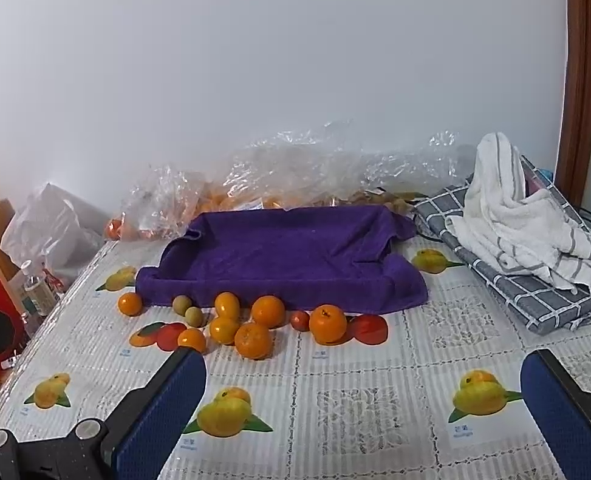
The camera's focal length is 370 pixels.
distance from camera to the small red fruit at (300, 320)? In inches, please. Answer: Looks like 16.6 inches.
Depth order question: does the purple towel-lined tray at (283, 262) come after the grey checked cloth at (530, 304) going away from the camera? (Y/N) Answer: Y
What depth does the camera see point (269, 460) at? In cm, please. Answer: Depth: 28.5 centimetres.
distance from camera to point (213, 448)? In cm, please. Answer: 30.2 centimetres or so.
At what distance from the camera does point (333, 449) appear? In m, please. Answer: It's 0.285 metres away.
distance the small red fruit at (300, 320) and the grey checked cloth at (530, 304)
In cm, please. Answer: Best guess: 26.4 centimetres.
